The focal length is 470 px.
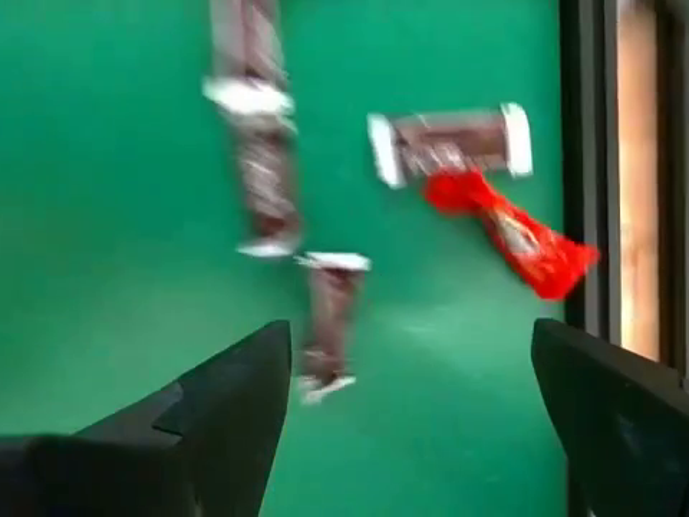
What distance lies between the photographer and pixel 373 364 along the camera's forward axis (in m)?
0.243

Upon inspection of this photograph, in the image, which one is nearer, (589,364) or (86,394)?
(589,364)

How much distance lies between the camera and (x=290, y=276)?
9.49 inches

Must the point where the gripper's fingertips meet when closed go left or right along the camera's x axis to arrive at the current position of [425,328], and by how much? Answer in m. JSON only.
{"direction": "right", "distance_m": 0.025}

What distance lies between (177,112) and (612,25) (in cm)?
22.4

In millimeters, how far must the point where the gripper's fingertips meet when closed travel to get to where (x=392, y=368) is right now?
140

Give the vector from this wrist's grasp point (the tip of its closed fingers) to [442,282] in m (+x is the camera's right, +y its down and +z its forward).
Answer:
(0.034, -0.006, 0.134)

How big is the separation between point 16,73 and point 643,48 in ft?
1.049

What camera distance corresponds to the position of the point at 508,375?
243 mm

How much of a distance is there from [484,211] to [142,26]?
19.4 centimetres

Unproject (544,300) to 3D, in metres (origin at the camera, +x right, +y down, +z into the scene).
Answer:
(0.107, 0.023, 0.242)

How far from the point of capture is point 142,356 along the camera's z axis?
0.793ft

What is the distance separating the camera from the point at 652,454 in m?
0.065

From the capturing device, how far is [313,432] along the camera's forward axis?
0.243 meters

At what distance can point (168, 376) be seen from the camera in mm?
242

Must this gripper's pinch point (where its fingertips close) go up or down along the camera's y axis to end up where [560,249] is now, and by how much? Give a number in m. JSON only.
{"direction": "up", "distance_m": 0.023}

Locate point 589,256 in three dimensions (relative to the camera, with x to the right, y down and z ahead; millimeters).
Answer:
(125, -1, 228)

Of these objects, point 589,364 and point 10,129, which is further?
point 10,129

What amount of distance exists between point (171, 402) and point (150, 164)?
0.198 m

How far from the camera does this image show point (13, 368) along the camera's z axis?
9.50 inches

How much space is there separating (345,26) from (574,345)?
8.19 inches

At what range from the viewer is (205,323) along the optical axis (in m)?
0.241

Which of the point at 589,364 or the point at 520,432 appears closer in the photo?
the point at 589,364

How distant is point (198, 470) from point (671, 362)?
0.264 m

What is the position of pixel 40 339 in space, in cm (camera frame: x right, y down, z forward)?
(-15.1, 4.1, 24.1)
